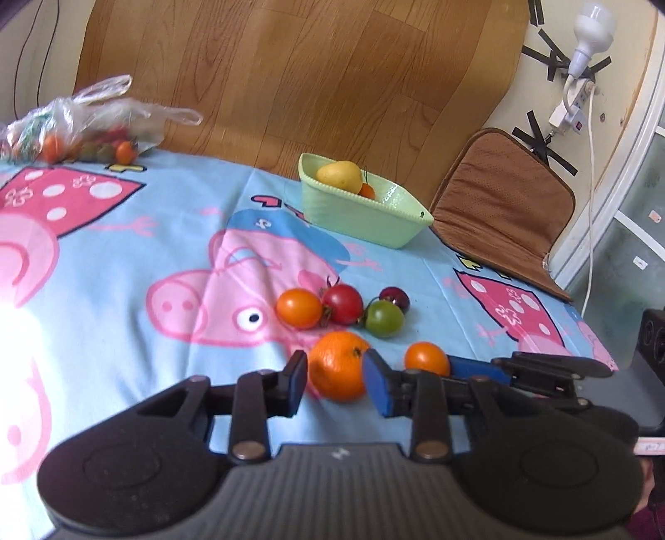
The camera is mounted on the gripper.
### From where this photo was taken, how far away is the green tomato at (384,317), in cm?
22.9 centimeters

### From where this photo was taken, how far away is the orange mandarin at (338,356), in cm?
16.1 centimeters

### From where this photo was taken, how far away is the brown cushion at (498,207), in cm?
57.7 centimeters

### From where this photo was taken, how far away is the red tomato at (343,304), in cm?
22.4 centimeters

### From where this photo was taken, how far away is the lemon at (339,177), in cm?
39.6 centimeters

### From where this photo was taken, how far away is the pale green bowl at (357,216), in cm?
34.5 centimeters

